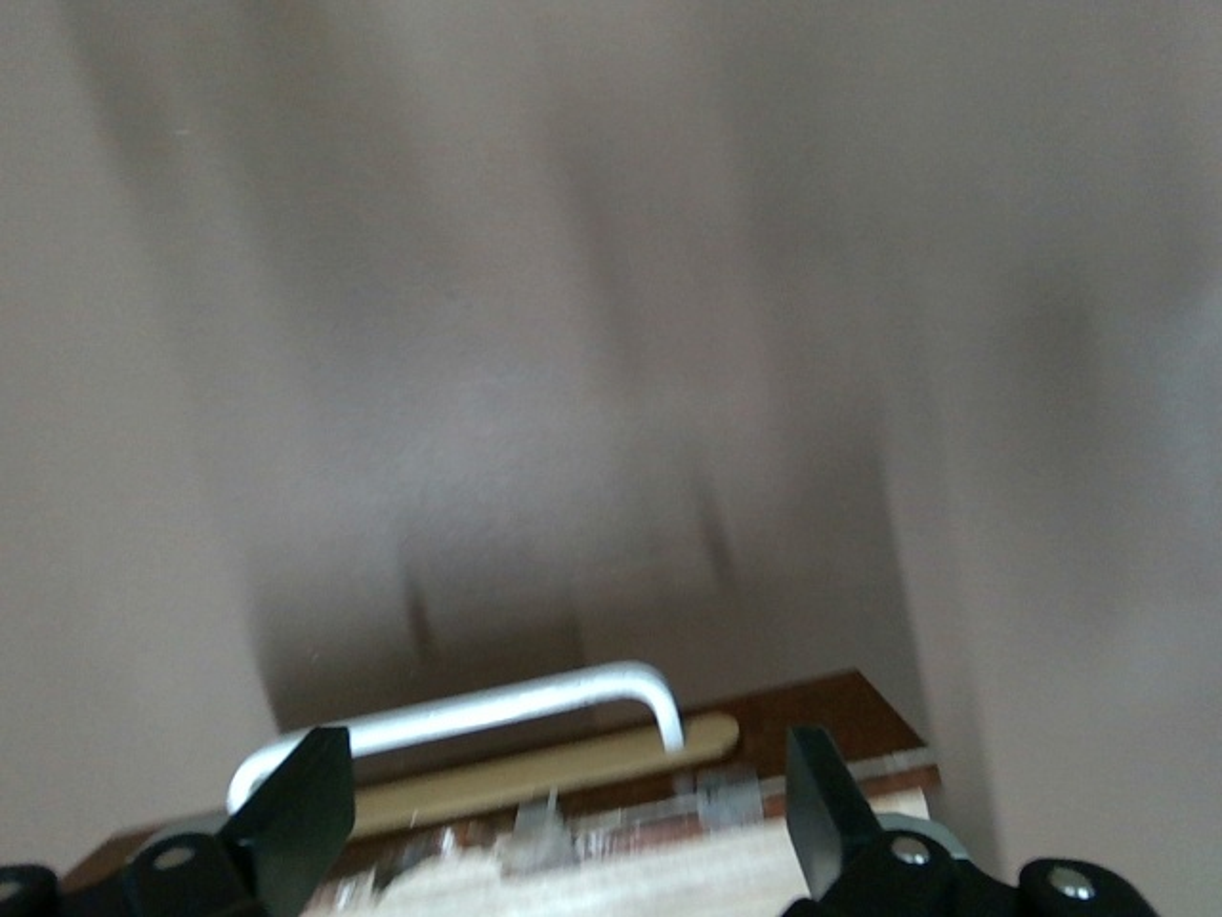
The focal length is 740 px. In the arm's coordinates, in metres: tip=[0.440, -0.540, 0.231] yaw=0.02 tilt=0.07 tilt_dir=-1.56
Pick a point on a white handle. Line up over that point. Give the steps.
White handle: at (375, 734)
Where the gripper would land: (598, 511)
Gap right in the picture ~ -0.088 m
Gap up in the picture ~ -0.063 m
Picture right, in the arm's axes = (cos(yaw), sin(yaw)) = (cos(0.02), sin(0.02)) = (1.000, 0.020)
Picture up, in the arm's axes = (-sin(yaw), cos(yaw)) = (-0.020, 1.000)
Move = gap right * picture right + gap up * picture up = -0.088 * (1.000, 0.020) + (-0.063) * (-0.020, 1.000) = (-0.087, -0.065) m
Goal = tip + move = (0.440, -0.540) + (-0.087, -0.065) = (0.353, -0.605) m
Distance to move = sqrt((-0.087)**2 + (-0.065)**2) = 0.109 m
Lined up before moving (within 0.02 m)? 0.109 >= 0.02, so no
